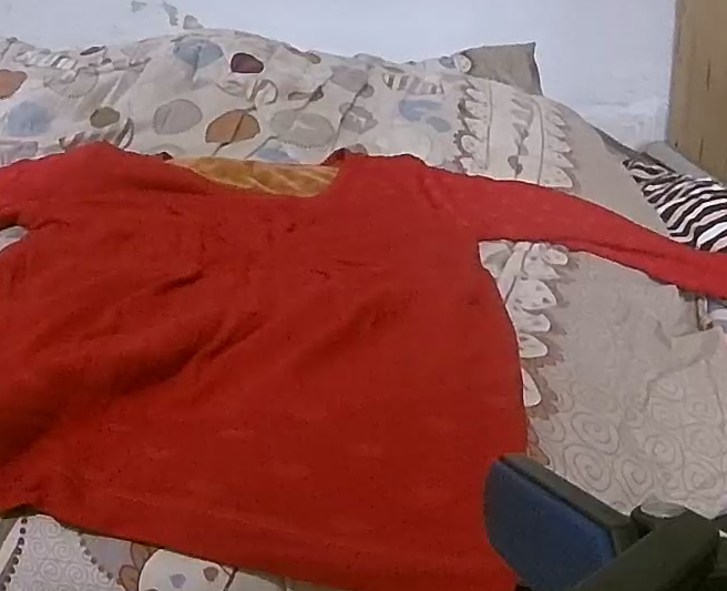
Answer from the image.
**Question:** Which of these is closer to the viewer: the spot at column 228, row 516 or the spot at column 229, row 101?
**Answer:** Of the spot at column 229, row 101 and the spot at column 228, row 516, the one nearer the lens is the spot at column 228, row 516.

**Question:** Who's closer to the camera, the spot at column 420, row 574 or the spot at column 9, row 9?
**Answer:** Between the spot at column 420, row 574 and the spot at column 9, row 9, the one more in the foreground is the spot at column 420, row 574.

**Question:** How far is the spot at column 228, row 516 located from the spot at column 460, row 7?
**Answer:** Measured point to point, the spot at column 228, row 516 and the spot at column 460, row 7 are 5.3 ft apart.

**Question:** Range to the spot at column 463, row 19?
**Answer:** The photo places the spot at column 463, row 19 at a depth of 5.7 ft.

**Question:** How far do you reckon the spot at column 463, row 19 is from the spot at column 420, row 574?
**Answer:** The segment joining the spot at column 463, row 19 and the spot at column 420, row 574 has a length of 5.3 ft.

